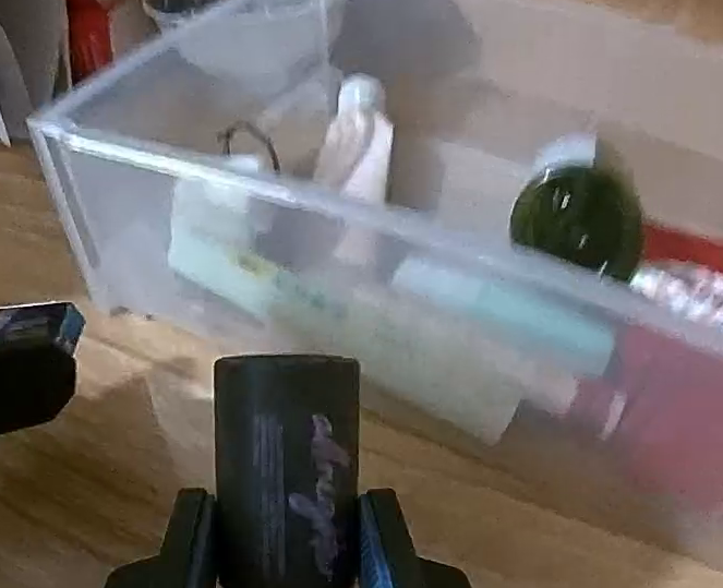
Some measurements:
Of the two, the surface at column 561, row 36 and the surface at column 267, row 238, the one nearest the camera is the surface at column 267, row 238.
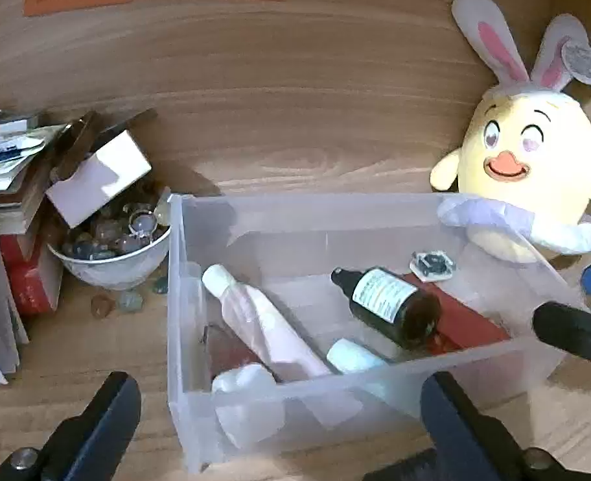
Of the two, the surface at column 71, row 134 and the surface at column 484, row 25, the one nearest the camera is the surface at column 71, row 134.
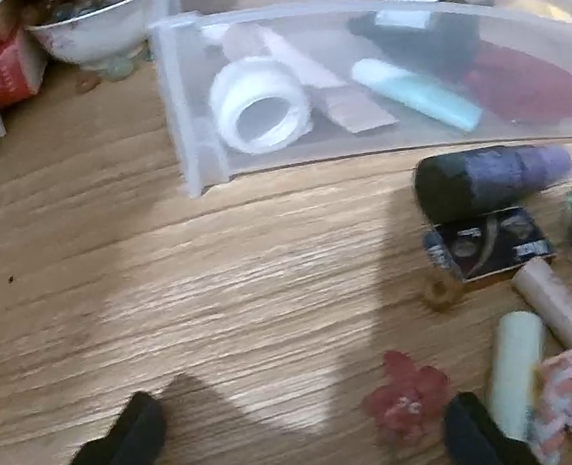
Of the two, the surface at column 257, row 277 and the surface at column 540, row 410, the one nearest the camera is the surface at column 540, row 410.
